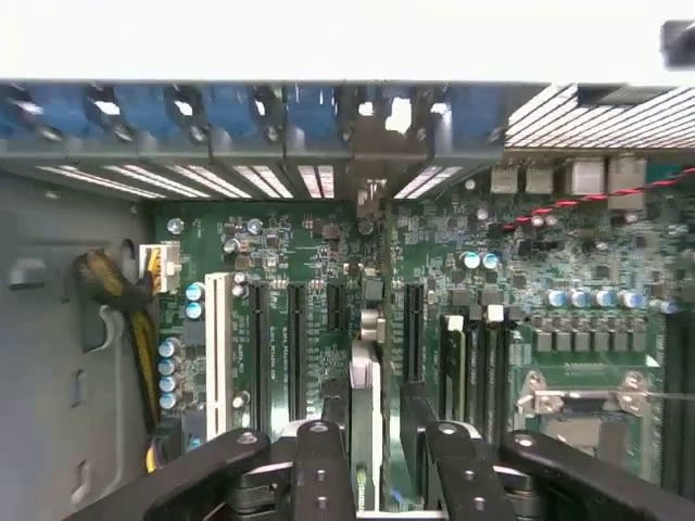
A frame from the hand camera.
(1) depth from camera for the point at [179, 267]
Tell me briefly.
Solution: The point at [179, 267] has a depth from the camera of 220 millimetres.
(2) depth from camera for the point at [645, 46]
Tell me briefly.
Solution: The point at [645, 46] has a depth from the camera of 78 millimetres.
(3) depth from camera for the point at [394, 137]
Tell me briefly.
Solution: The point at [394, 137] has a depth from the camera of 118 millimetres.
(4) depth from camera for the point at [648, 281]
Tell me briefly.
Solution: The point at [648, 281] has a depth from the camera of 232 millimetres.
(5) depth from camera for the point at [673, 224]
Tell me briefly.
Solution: The point at [673, 224] has a depth from the camera of 232 millimetres.
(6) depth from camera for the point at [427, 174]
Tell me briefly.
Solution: The point at [427, 174] has a depth from the camera of 146 millimetres.
